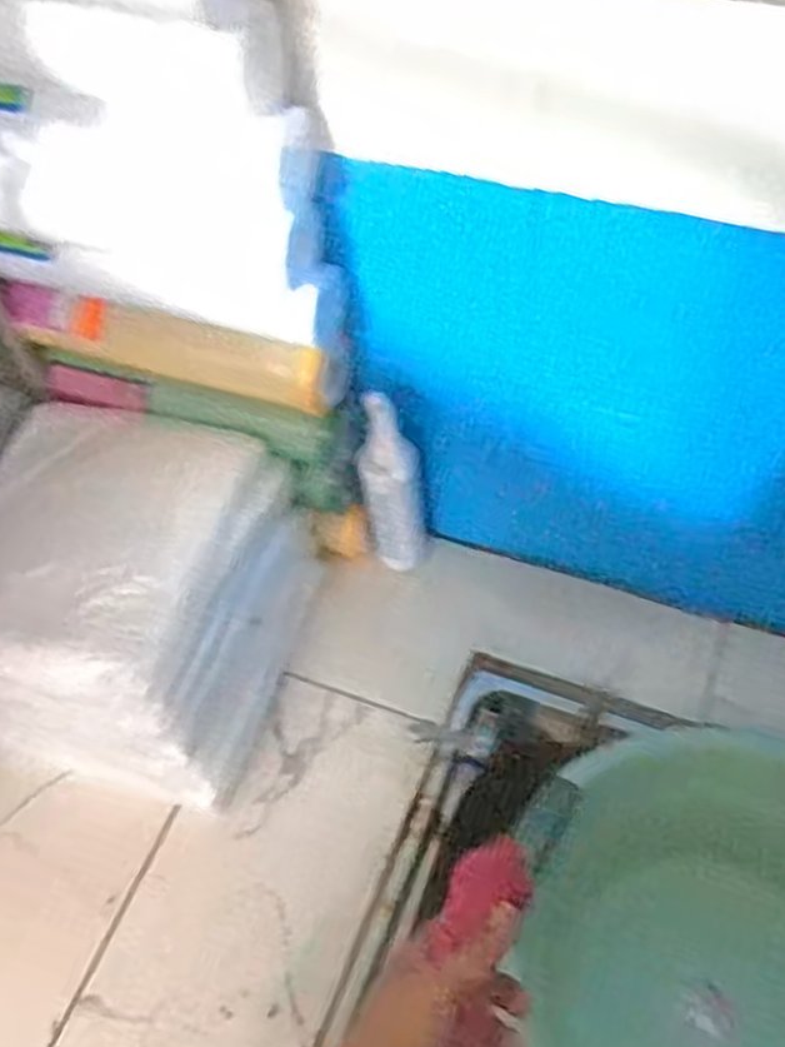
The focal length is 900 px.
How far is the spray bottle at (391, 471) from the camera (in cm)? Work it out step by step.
Edge pixels: (376, 391), (404, 573)
Physical size ≈ 16.8 cm
Size in pixels = √((404 − 376)² + (573 − 391)²) = 184 px
Distance = focal length × physical size / size in pixels = 900 × 16.8 / 184 = 82.2 cm
